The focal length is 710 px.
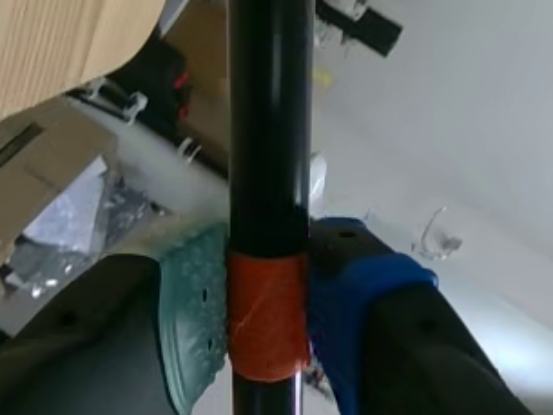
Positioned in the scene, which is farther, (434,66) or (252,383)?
(434,66)

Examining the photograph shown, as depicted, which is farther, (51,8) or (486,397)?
(51,8)

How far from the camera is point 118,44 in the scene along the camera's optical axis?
1.451ft

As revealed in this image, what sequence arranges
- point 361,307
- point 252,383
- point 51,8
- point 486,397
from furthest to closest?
point 51,8, point 252,383, point 361,307, point 486,397

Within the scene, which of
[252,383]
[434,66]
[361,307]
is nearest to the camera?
[361,307]

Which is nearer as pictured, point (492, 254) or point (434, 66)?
point (434, 66)

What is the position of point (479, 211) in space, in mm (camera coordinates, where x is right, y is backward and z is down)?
(690, -2362, 13)

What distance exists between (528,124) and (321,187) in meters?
0.690

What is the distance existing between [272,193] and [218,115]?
7.125ft

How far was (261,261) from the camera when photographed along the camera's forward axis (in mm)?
106

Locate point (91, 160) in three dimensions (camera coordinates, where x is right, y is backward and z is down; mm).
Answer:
(-465, -1846, -119)

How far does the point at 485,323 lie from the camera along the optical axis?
7.557 feet

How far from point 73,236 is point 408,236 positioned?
1078 mm

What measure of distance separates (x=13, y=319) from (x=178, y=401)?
1.993 m

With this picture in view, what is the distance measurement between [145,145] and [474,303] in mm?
1170

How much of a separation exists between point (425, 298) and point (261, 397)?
3.7 centimetres

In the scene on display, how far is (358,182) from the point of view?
2.433 metres

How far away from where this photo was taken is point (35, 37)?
1.168ft

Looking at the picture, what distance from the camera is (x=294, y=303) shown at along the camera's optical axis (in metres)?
0.108

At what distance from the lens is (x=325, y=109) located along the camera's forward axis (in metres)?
2.431

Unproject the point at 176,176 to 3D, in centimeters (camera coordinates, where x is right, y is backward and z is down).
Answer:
(-29.1, -213.9, -9.0)

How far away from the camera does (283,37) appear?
9.6cm

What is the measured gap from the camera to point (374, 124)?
90.88 inches
